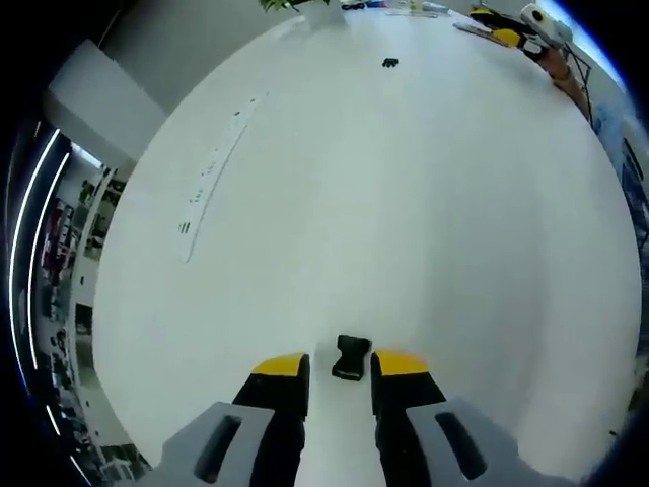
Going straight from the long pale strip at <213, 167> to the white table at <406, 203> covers 23.6 cm.
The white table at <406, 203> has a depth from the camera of 14.4 cm.
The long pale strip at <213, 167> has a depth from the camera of 23.0 cm.
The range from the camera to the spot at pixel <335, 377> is 12.2 cm.
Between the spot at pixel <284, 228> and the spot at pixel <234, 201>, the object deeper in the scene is the spot at pixel <234, 201>.
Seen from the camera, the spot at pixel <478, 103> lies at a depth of 15.3 cm.
